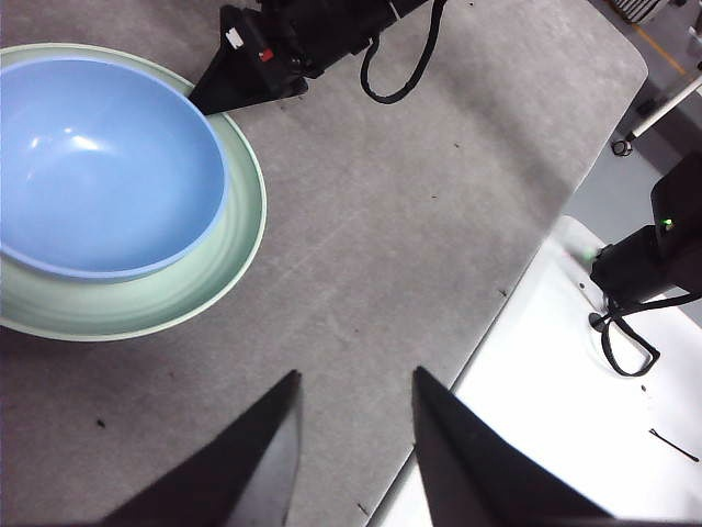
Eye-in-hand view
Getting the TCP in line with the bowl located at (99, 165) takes 16 centimeters to the left and 2 centimeters up.
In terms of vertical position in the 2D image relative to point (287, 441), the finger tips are further up.
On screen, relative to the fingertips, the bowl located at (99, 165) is higher.
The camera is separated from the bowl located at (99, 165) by 31 centimeters.
